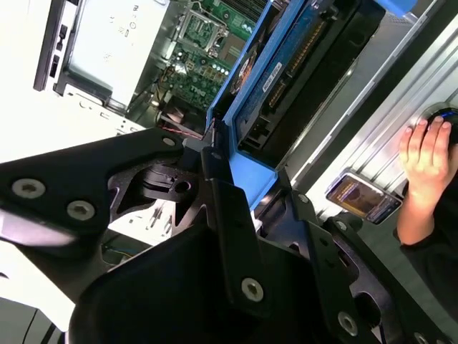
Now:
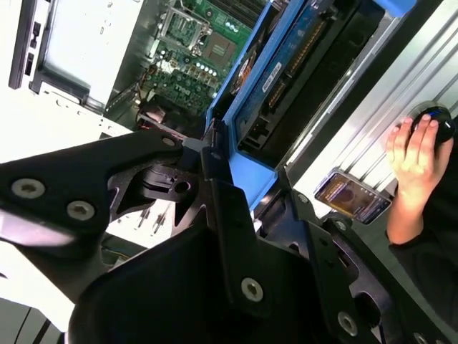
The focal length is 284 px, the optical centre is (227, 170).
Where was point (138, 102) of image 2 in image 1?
[155, 103]
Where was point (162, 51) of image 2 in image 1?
[179, 53]
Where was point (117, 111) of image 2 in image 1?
[136, 112]
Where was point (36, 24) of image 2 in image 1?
[62, 27]
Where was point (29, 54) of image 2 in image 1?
[55, 56]
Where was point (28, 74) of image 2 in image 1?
[53, 76]
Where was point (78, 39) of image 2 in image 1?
[103, 42]
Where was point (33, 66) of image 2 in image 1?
[58, 68]
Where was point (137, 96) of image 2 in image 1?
[154, 97]
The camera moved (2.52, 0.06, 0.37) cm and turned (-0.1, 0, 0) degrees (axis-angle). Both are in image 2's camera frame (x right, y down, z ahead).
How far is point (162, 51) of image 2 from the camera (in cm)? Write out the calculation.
In image 1: (179, 53)
Lens distortion: small
Corrected for the turn = (179, 53) rotated by (0.1, 0, 0) degrees = (179, 52)
Disparity in x = 179 − 162 = 17 px
Pixels from centre = 179 − 227 = -48 px
Depth = (focal length × move right − pixels from centre × move ahead) ÷ disparity = (284 × 2.52 − (-48) × 0.37) ÷ 17 = (715.68 − (-17.76)) ÷ 17 = 733.44 ÷ 17 = 43.1 cm
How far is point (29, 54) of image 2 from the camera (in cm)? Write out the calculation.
In image 1: (55, 56)
Lens distortion: small
Corrected for the turn = (55, 56) rotated by (0.1, 0, 0) degrees = (55, 55)
Disparity in x = 55 − 29 = 26 px
Pixels from centre = 55 − 227 = -172 px
Depth = (focal length × move right − pixels from centre × move ahead) ÷ disparity = (284 × 2.52 − (-172) × 0.37) ÷ 26 = (715.68 − (-63.64)) ÷ 26 = 779.32 ÷ 26 = 30.0 cm
